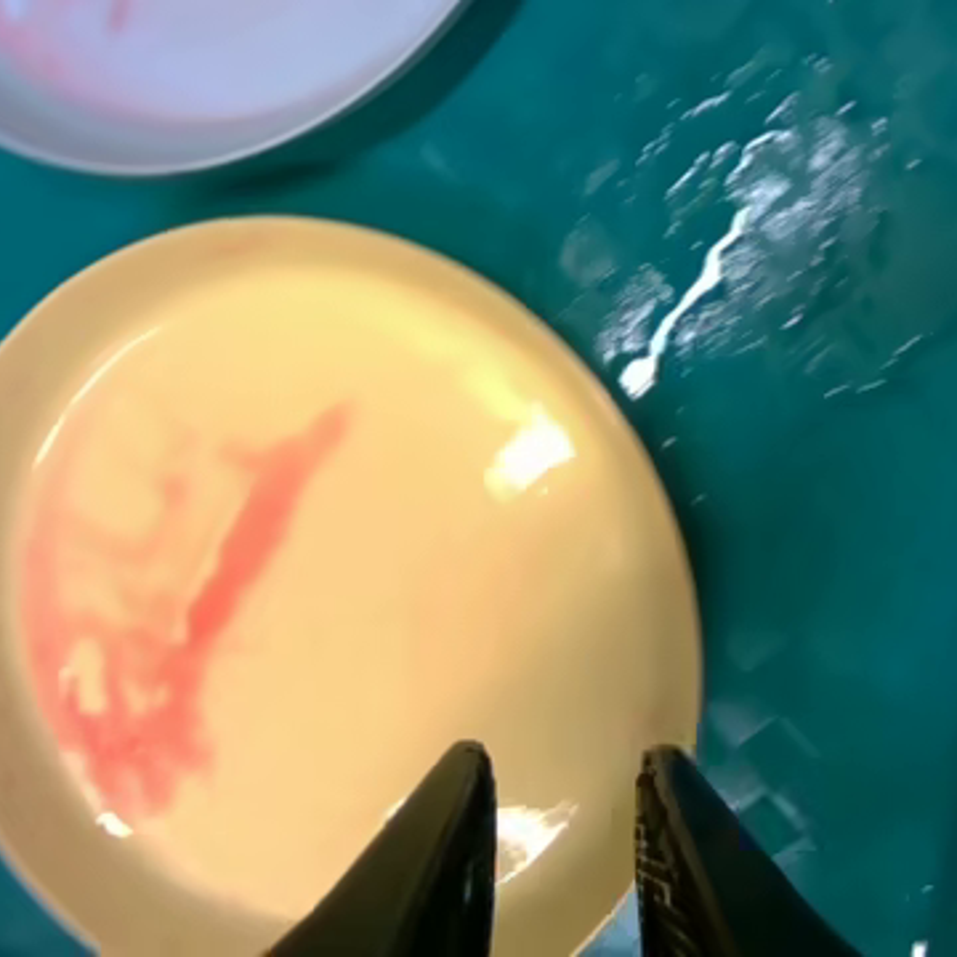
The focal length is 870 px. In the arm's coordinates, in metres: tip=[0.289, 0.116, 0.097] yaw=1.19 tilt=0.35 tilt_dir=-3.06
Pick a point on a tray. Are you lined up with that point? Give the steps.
Tray: pixel (809, 198)
Going straight down, the gripper lands at: (635, 583)
Offset right in the picture ~ 0.035 m
Offset up in the picture ~ 0.082 m
Picture right, in the arm's axes = (cos(yaw), sin(yaw)) = (cos(1.19), sin(1.19)) = (0.372, 0.928)
Picture up, in the arm's axes = (-sin(yaw), cos(yaw)) = (-0.928, 0.372)
Move = offset right * picture right + offset up * picture up = 0.035 * (0.372, 0.928) + 0.082 * (-0.928, 0.372) = (-0.063, 0.063) m
Target = tip + move = (0.289, 0.116) + (-0.063, 0.063) = (0.226, 0.179) m
Distance to move = sqrt((-0.063)**2 + 0.063**2) = 0.089 m
Lined up (within 0.02 m)? 0.089 >= 0.02, so no
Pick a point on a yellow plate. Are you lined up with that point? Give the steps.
Yellow plate: pixel (299, 540)
Going straight down, the gripper lands at: (635, 583)
Offset right in the picture ~ -0.081 m
Offset up in the picture ~ 0.006 m
Picture right, in the arm's axes = (cos(yaw), sin(yaw)) = (cos(1.19), sin(1.19)) = (0.372, 0.928)
Picture up, in the arm's axes = (-sin(yaw), cos(yaw)) = (-0.928, 0.372)
Move = offset right * picture right + offset up * picture up = -0.081 * (0.372, 0.928) + 0.006 * (-0.928, 0.372) = (-0.036, -0.073) m
Target = tip + move = (0.289, 0.116) + (-0.036, -0.073) = (0.253, 0.043) m
Distance to move = sqrt((-0.036)**2 + (-0.073)**2) = 0.081 m
Lined up (within 0.02 m)? 0.081 >= 0.02, so no
